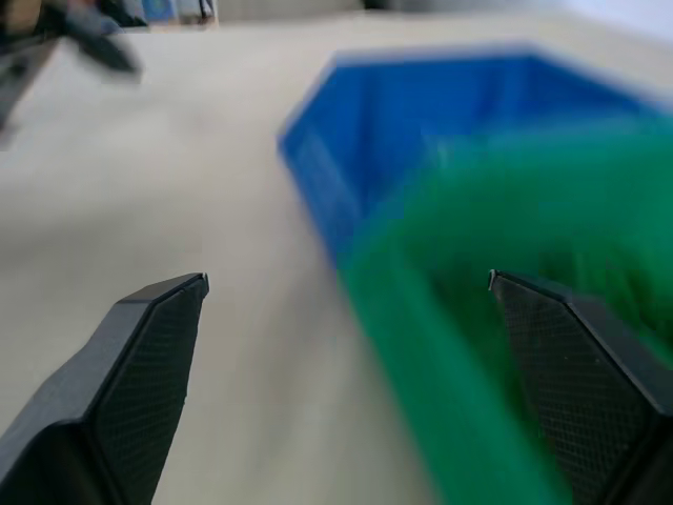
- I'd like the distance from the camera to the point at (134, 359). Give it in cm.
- 6.3 cm
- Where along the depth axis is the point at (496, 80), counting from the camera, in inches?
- 11.0 in
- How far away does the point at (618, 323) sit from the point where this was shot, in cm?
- 7.0 cm
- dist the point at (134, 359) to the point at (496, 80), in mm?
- 291 mm
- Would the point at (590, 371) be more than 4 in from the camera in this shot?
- no
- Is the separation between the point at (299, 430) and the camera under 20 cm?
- yes
